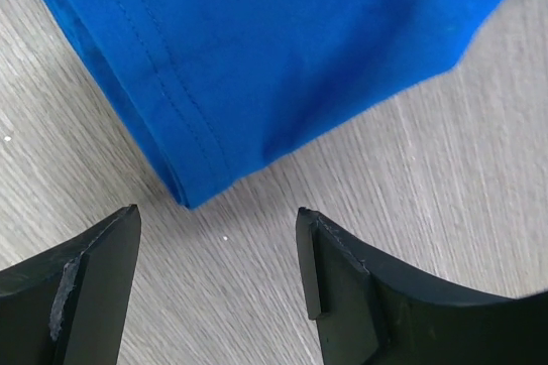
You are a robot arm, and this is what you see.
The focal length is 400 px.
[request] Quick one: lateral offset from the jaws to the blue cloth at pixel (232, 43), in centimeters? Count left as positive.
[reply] -0.5
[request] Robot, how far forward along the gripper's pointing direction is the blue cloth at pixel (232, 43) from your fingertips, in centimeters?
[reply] 3.9
